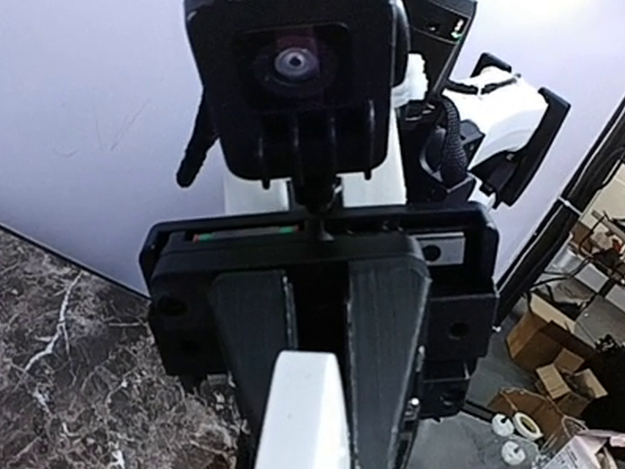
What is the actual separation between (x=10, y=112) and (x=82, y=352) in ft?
1.142

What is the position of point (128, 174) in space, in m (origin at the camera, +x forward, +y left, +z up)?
(0.665, 0.235, 0.079)

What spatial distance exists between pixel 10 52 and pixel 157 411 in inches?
19.12

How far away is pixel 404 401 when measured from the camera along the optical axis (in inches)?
4.33

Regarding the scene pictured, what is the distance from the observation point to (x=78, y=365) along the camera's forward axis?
0.491 metres

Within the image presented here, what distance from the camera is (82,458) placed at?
1.315ft

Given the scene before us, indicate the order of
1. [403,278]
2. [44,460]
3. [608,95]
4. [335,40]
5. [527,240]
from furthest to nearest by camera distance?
1. [527,240]
2. [608,95]
3. [44,460]
4. [403,278]
5. [335,40]

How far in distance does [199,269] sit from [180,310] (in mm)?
17

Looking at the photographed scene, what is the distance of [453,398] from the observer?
0.169 m

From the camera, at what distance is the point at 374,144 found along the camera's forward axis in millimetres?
111

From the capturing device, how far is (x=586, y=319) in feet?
11.769

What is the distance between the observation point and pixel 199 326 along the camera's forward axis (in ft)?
0.483

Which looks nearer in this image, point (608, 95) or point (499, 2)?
point (499, 2)

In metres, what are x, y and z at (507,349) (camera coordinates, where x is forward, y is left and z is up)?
(3.449, -1.324, -0.763)

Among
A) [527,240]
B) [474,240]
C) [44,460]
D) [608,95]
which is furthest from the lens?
[527,240]

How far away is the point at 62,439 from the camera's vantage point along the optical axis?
0.405 metres

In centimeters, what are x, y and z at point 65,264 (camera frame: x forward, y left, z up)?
(61.9, 30.4, -3.3)

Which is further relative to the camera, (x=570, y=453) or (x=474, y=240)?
(x=570, y=453)

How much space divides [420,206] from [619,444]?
2.058 ft

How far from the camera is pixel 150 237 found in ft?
0.505

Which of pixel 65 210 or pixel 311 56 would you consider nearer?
pixel 311 56

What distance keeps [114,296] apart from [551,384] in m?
3.180

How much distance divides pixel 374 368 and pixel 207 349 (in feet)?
0.207
